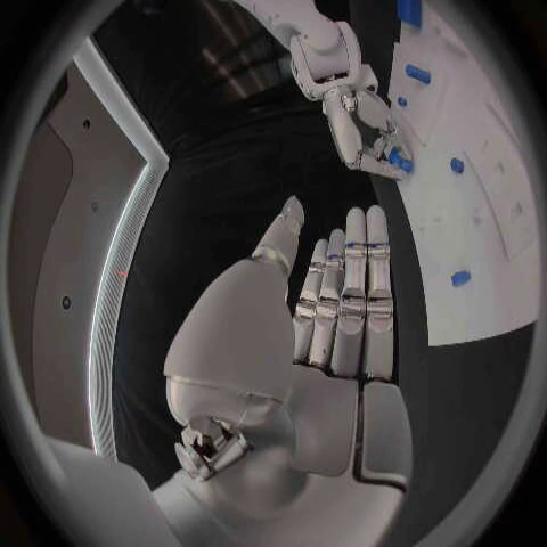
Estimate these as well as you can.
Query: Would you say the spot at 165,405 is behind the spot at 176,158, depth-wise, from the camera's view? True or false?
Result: false
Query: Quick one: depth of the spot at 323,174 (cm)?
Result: 74.9cm
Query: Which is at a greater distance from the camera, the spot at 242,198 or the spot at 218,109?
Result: the spot at 218,109
